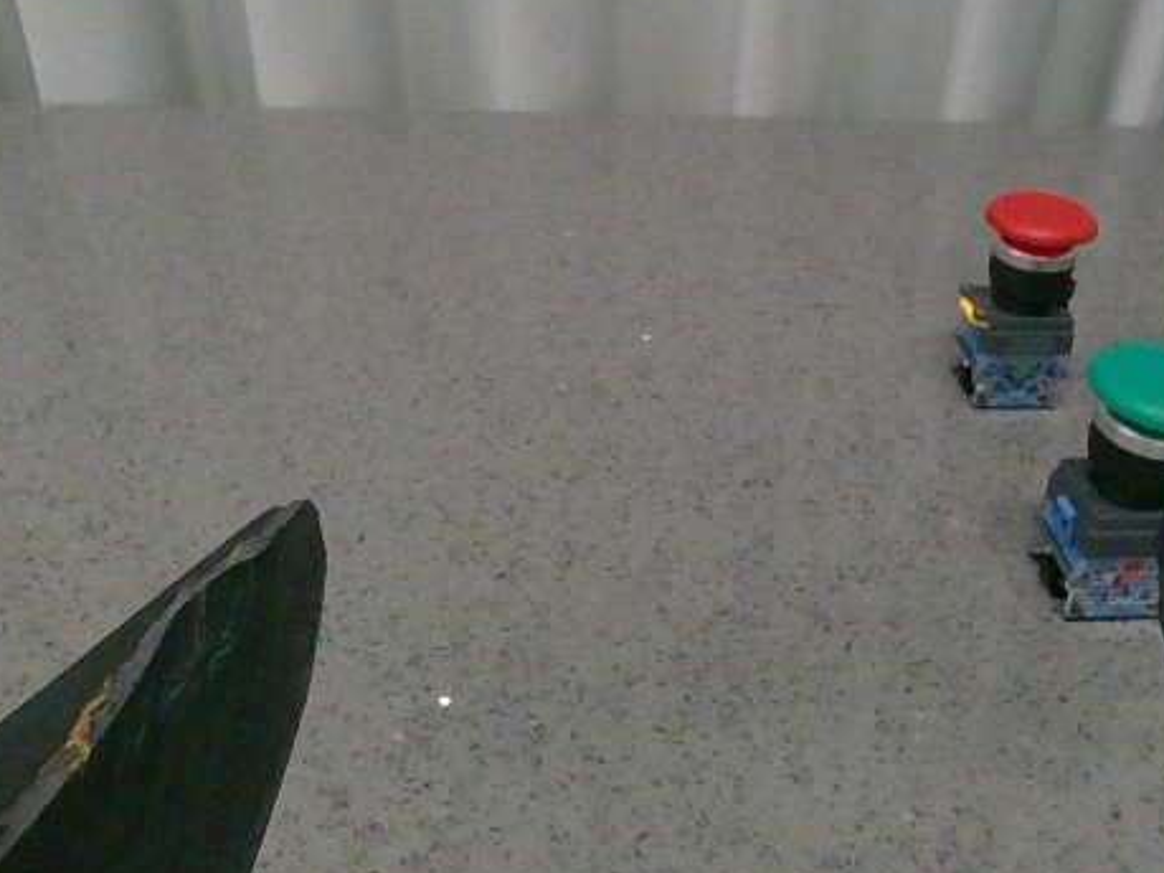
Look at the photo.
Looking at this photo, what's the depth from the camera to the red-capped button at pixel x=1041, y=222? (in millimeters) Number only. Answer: 355
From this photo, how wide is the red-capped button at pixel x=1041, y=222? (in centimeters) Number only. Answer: 3.7
